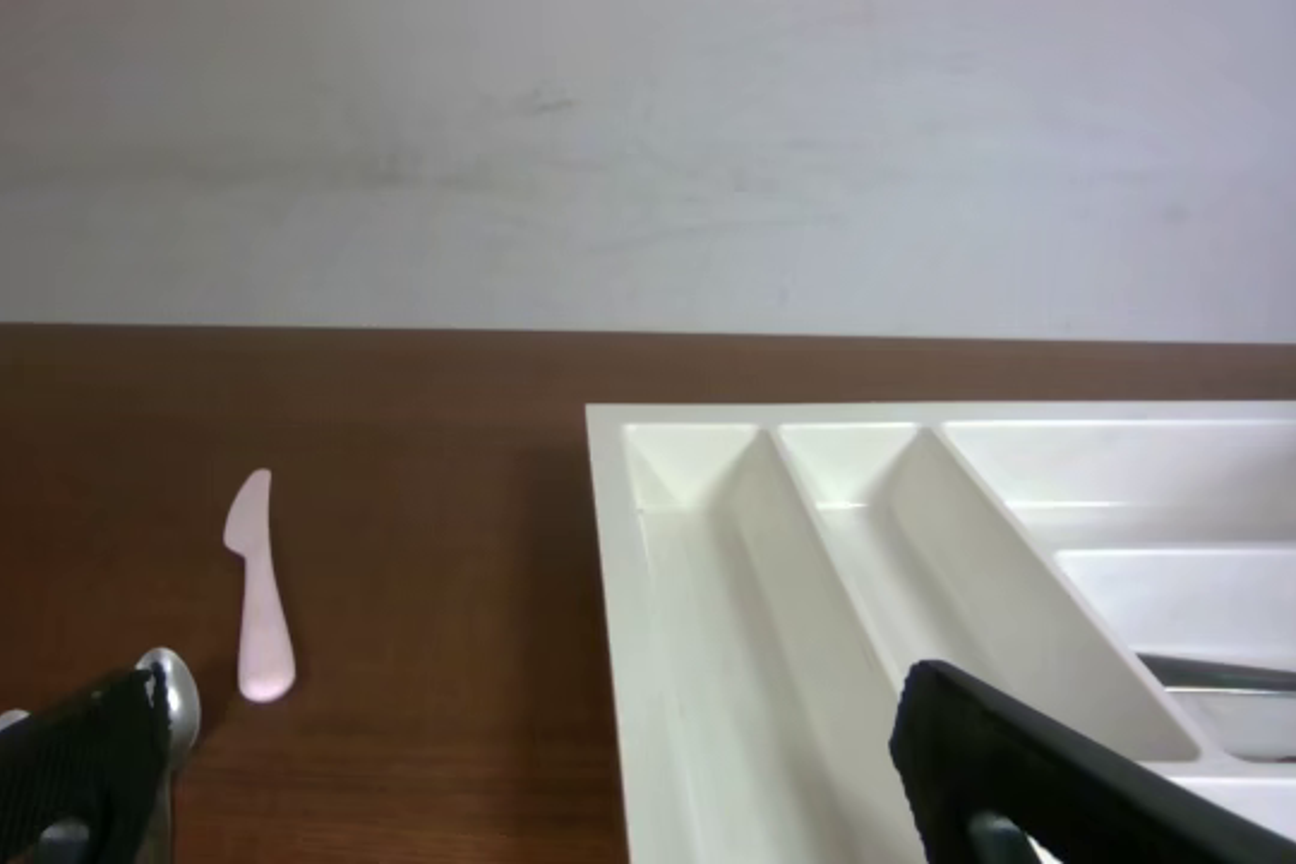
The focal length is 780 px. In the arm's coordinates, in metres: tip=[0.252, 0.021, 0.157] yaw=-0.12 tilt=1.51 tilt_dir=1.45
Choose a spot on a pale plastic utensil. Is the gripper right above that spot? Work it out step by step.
Pale plastic utensil: at (270, 673)
Where the gripper would land: below the picture
Gap right in the picture ≈ -0.104 m
Gap up in the picture ≈ 0.153 m
Picture right, in the arm's axes = (cos(yaw), sin(yaw)) = (cos(-0.12), sin(-0.12)) = (0.993, -0.120)
Picture up, in the arm's axes = (-sin(yaw), cos(yaw)) = (0.120, 0.993)
Move = gap right · picture right + gap up · picture up = -0.104 · (0.993, -0.120) + 0.153 · (0.120, 0.993) = (-0.085, 0.164) m
Goal = tip + move = (0.252, 0.021) + (-0.085, 0.164) = (0.167, 0.185) m
Length of the move = √((-0.085)² + 0.164²) = 0.185 m
Lined up (within 0.02 m)? 0.185 ≥ 0.02, so no
